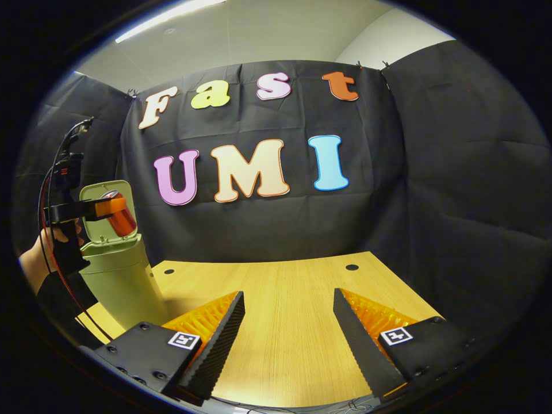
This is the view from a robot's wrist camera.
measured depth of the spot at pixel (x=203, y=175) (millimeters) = 870
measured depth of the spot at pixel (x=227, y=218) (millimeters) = 861
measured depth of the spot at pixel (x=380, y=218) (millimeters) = 795
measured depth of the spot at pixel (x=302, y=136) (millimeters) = 815
